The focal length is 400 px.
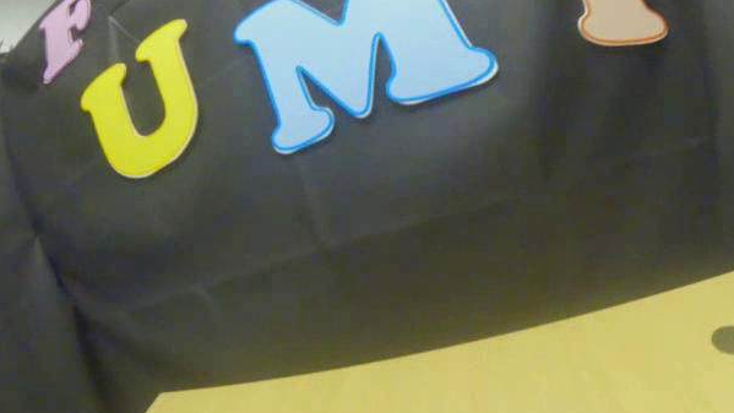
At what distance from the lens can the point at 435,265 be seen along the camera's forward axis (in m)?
0.575

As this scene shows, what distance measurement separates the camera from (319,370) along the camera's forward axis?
672 millimetres

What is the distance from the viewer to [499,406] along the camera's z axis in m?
0.353

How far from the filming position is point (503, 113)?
0.505 metres

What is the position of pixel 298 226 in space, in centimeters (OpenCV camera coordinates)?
(-10.9, 3.2, 62.1)

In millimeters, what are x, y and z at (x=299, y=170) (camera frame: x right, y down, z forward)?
(-104, -64, 601)

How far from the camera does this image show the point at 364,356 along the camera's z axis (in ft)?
2.104

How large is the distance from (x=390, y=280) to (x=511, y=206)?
22.4 cm

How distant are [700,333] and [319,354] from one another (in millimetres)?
616

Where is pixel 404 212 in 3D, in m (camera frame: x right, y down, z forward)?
(0.055, 0.010, 0.570)

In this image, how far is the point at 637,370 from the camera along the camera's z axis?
31.4 centimetres

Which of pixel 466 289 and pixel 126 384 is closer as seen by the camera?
pixel 466 289

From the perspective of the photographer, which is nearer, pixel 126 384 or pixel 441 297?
pixel 441 297

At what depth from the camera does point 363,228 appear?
59.2cm

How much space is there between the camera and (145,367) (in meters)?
0.759

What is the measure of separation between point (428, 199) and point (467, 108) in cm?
15.6

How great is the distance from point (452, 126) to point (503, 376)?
0.377m

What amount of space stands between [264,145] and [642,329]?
61.8 centimetres

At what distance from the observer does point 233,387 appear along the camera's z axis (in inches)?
23.04

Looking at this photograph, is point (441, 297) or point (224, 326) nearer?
point (441, 297)

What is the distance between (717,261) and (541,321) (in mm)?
348
